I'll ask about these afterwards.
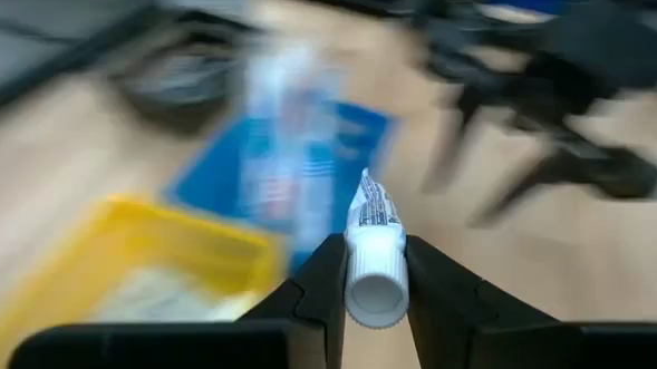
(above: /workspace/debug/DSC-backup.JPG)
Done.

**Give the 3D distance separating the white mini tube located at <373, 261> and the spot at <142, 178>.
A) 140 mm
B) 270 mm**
B

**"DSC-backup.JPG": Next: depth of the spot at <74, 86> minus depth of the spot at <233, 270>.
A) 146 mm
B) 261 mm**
A

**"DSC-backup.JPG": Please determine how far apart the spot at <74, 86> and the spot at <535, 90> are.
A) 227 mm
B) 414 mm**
B

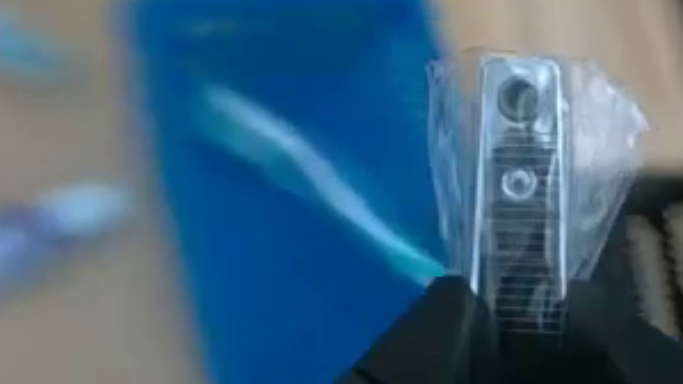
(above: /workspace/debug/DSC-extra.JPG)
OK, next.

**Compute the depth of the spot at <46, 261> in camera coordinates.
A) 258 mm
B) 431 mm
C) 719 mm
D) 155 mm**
A

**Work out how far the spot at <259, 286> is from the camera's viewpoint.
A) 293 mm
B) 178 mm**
A

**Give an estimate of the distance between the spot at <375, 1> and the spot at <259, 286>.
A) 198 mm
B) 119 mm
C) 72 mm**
B

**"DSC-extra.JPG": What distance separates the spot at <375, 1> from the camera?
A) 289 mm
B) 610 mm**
A

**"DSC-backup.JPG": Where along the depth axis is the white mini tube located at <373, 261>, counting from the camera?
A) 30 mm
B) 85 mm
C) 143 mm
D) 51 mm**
B

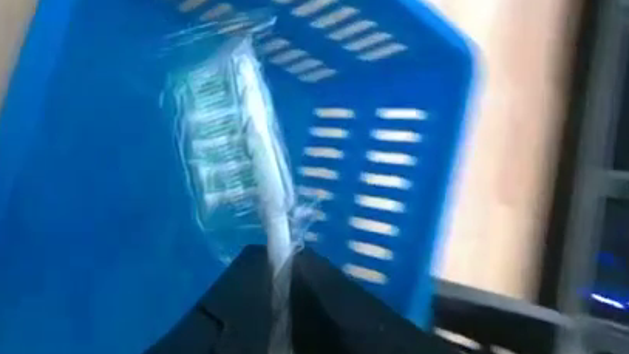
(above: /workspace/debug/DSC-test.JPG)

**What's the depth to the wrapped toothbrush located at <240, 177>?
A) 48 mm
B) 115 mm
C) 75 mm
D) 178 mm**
B

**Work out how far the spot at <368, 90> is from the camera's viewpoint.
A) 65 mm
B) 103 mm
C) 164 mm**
C

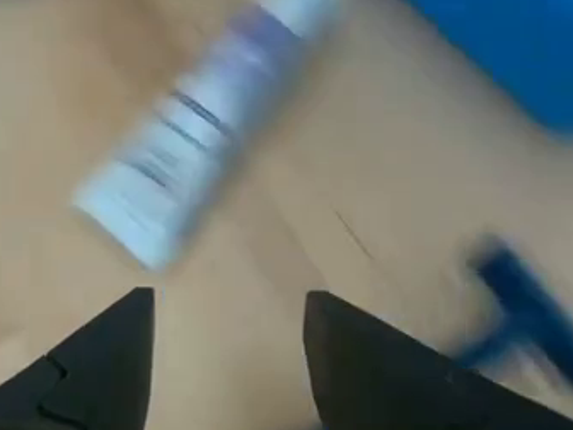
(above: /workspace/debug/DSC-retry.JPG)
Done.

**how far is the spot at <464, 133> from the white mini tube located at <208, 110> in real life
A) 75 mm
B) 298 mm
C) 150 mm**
A

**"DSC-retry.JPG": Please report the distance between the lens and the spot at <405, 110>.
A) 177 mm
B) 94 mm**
A

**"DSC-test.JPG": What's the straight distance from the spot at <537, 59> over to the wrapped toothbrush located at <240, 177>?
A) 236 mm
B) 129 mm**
A

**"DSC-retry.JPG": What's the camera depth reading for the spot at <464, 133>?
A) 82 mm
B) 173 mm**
B

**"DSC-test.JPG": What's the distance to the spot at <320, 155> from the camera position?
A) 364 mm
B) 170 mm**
B

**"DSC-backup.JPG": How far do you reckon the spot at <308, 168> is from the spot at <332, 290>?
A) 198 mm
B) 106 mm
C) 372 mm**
A

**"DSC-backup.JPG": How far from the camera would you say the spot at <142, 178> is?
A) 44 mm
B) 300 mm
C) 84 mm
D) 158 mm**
B

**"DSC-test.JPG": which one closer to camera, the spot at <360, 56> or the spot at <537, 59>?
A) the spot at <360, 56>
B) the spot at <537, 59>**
A

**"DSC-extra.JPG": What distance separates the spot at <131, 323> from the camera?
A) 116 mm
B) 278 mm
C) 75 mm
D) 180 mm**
B

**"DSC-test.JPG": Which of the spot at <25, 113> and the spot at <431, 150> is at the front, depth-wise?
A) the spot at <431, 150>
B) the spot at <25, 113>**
B

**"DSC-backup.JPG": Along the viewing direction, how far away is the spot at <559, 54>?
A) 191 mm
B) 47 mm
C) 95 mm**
A

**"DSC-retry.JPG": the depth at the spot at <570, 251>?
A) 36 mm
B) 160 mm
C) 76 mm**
B

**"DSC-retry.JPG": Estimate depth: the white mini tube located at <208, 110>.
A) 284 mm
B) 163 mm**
B

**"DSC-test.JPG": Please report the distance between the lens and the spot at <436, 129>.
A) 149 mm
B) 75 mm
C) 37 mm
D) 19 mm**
A

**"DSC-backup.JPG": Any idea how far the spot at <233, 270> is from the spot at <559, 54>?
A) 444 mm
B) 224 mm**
B

